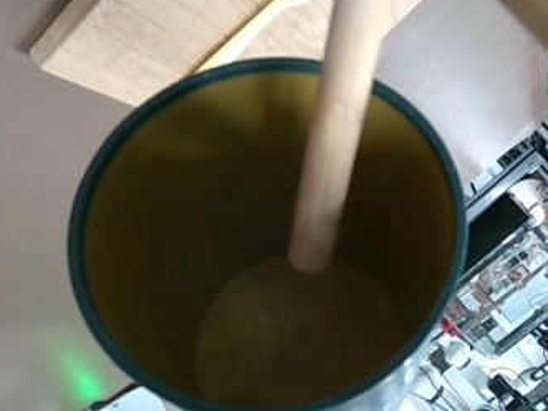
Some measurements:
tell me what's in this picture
a wooden rod reaches into a deep round container, with a wooden board on the surface behind it and a cluttered area with equipment and cables off to the right.

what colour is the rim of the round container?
it's a dark green, leaning towards teal.

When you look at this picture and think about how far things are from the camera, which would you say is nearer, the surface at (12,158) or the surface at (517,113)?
Comparing the surface at (12,158) and the surface at (517,113), the smaller distance from the camera belongs to the surface at (12,158).

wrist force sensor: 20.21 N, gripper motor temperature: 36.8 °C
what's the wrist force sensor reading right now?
it's reading 20.21 N.

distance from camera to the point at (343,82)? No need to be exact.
Along the camera's viewing axis, the point at (343,82) is 13 cm out.

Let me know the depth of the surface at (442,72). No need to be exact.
The surface at (442,72) is at a depth of 92 cm.

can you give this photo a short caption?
looking down into a round container with a wooden stick in it.

